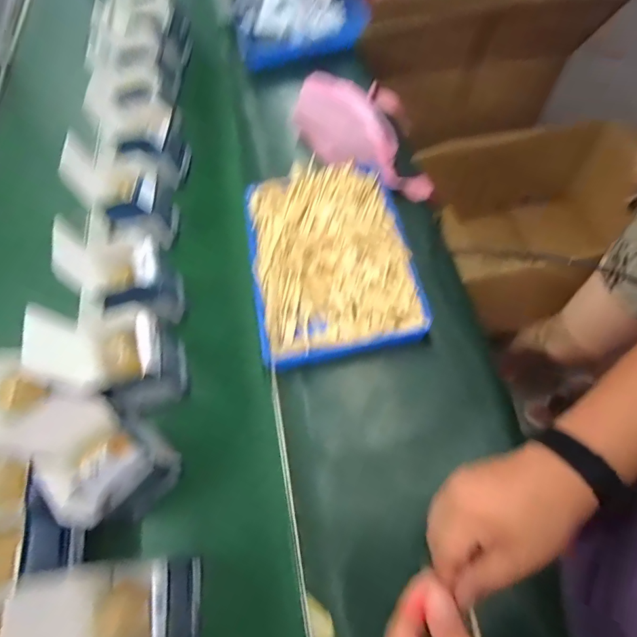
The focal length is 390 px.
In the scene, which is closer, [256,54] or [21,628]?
[21,628]

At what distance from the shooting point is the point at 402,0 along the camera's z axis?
1060 mm

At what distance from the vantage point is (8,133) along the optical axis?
1.236m

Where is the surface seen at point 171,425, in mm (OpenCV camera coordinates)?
(-213, 156, 580)

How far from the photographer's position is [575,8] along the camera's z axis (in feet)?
2.946

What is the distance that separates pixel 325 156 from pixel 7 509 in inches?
27.50

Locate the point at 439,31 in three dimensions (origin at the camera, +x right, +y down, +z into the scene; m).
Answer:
(0.295, -0.699, 0.936)

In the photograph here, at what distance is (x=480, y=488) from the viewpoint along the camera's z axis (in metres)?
0.300

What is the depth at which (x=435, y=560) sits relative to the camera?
0.984ft

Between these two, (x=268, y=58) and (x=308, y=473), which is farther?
(x=268, y=58)

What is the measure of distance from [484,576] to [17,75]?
5.277 ft

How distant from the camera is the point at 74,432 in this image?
1.747 feet

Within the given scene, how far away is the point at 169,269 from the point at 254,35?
62.1 cm

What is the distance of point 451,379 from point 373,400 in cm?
12.4

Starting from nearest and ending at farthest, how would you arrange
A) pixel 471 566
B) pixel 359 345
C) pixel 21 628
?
pixel 471 566 < pixel 21 628 < pixel 359 345

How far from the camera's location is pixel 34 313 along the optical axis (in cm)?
45.3

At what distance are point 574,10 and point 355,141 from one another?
0.728 m

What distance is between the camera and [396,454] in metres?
0.595

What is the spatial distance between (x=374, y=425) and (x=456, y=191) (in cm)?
78.8

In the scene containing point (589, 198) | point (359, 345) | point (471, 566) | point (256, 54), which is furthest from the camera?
point (589, 198)

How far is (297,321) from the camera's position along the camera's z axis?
581mm

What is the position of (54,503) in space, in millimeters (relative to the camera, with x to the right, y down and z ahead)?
(-262, 184, 401)

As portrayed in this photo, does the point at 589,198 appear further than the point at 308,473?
Yes
